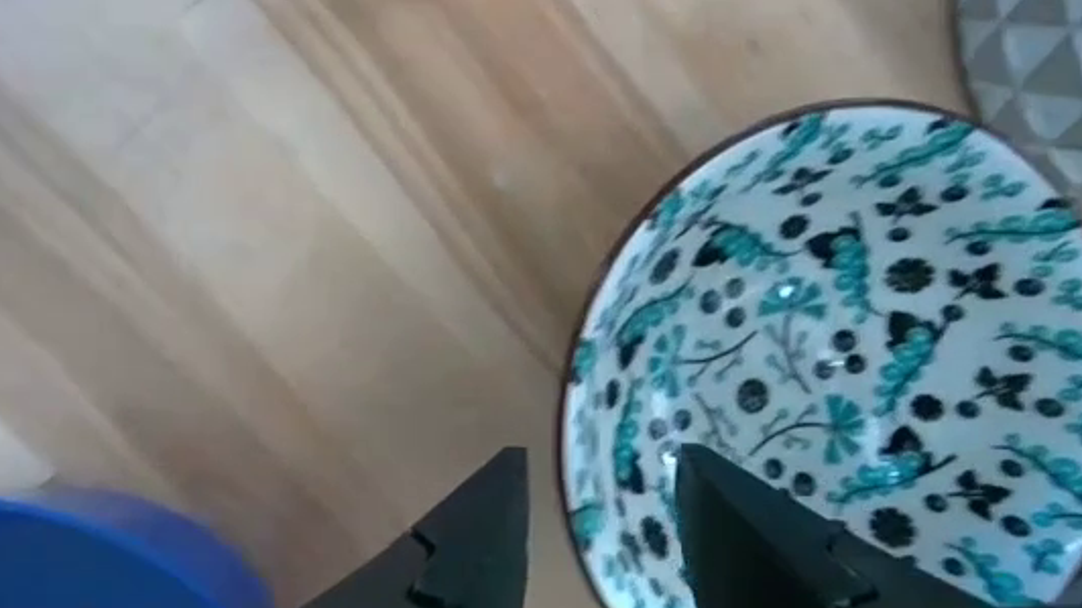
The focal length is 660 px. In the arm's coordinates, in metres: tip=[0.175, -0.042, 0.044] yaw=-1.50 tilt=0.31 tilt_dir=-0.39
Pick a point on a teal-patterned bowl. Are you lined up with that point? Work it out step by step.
Teal-patterned bowl: at (840, 340)
Where the gripper would land: (552, 410)
Offset right in the image ≈ 0.076 m
Offset up in the image ≈ 0.019 m
Image right, in the arm's axes = (cos(yaw), sin(yaw)) = (cos(-1.50), sin(-1.50)) = (0.071, -0.997)
Image up, in the arm's axes = (-sin(yaw), cos(yaw)) = (0.997, 0.071)
Move = offset right * image right + offset up * image up = 0.076 * (0.071, -0.997) + 0.019 * (0.997, 0.071) = (0.024, -0.074) m
Goal = tip + move = (0.175, -0.042) + (0.024, -0.074) = (0.199, -0.116) m
Distance to move = sqrt(0.024^2 + (-0.074)^2) = 0.078 m
Lined up (within 0.02 m)? 0.078 >= 0.02, so no
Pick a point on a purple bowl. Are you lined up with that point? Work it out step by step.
Purple bowl: at (49, 552)
Where the gripper would land: (552, 410)
Offset right in the image ≈ -0.117 m
Offset up in the image ≈ -0.030 m
Image right, in the arm's axes = (cos(yaw), sin(yaw)) = (cos(-1.50), sin(-1.50)) = (0.071, -0.997)
Image up, in the arm's axes = (-sin(yaw), cos(yaw)) = (0.997, 0.071)
Move = offset right * image right + offset up * image up = -0.117 * (0.071, -0.997) + (-0.030) * (0.997, 0.071) = (-0.038, 0.115) m
Goal = tip + move = (0.175, -0.042) + (-0.038, 0.115) = (0.137, 0.073) m
Distance to move = sqrt((-0.038)^2 + 0.115^2) = 0.121 m
Lined up (within 0.02 m)? 0.121 >= 0.02, so no
